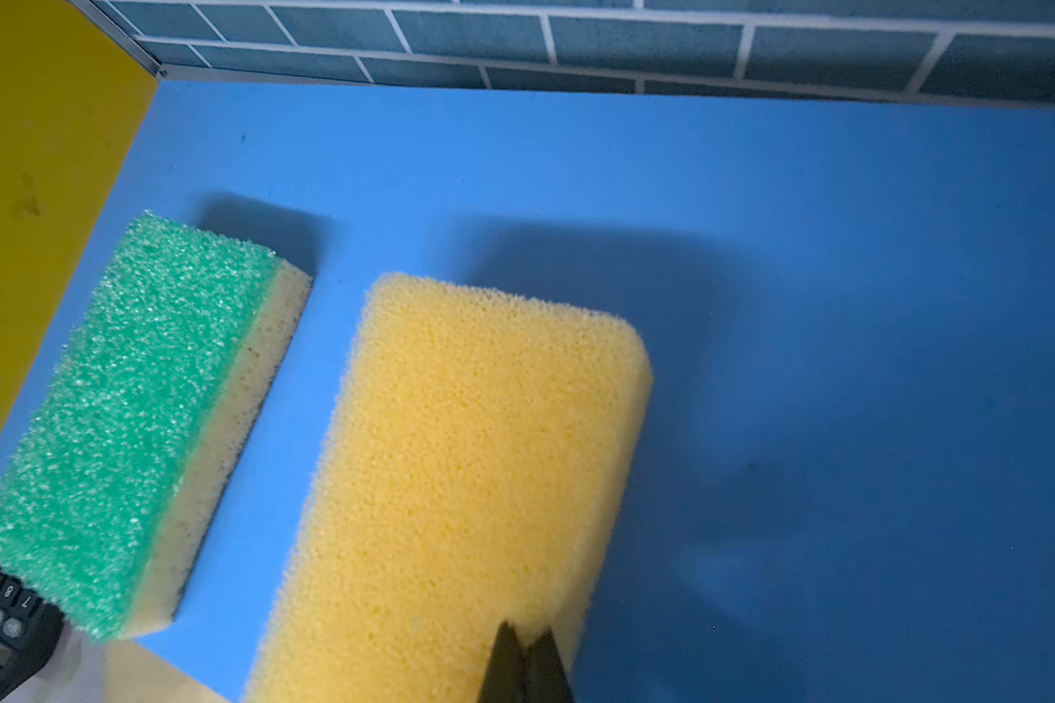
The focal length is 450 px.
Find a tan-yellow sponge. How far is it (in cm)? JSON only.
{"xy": [456, 487], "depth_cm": 9.1}
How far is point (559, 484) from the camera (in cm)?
8.7
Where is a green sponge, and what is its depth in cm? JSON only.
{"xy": [133, 420], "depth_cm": 14.1}
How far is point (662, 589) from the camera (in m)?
0.108
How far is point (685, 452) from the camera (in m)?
0.114
